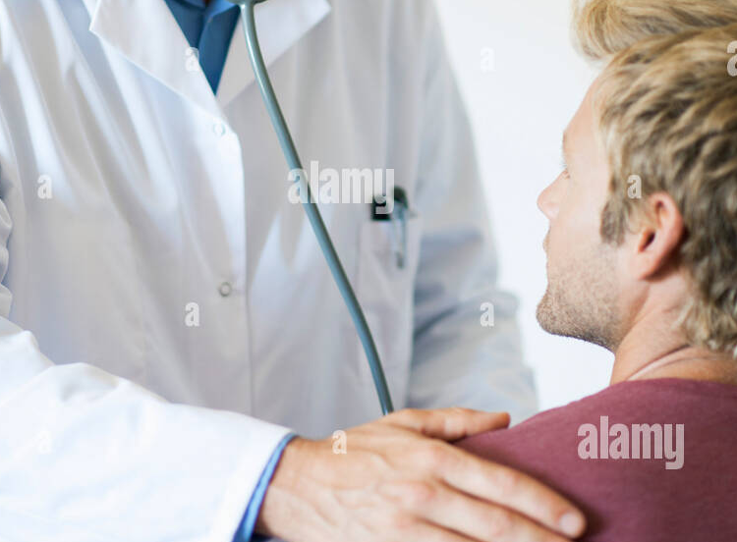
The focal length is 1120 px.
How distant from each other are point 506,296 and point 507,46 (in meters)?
0.86

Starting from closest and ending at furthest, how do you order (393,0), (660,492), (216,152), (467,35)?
(660,492), (216,152), (393,0), (467,35)

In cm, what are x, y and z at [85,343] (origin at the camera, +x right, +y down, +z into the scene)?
(-27, 7, 105)

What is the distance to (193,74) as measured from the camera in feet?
3.61

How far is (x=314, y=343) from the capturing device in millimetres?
1209

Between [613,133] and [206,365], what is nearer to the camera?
[613,133]

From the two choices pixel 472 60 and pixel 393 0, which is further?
pixel 472 60

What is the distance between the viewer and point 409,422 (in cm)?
84

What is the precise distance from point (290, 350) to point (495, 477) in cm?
46

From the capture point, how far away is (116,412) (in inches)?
33.5

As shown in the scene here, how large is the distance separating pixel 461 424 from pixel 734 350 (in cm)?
24

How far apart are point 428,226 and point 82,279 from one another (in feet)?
1.62

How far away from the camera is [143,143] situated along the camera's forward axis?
1.09 meters

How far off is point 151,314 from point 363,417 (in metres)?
0.30

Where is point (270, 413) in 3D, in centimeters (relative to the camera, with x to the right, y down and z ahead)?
(-10, 15, 118)

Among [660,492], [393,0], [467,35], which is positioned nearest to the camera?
[660,492]

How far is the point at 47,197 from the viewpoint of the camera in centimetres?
103

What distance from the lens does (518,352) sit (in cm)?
135

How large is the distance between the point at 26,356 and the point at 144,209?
0.81ft

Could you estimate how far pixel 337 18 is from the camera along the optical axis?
1.26 m

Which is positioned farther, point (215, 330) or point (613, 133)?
point (215, 330)

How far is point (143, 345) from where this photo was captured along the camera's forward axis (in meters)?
1.07

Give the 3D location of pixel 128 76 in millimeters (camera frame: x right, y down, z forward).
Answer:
(-236, -191, 1087)
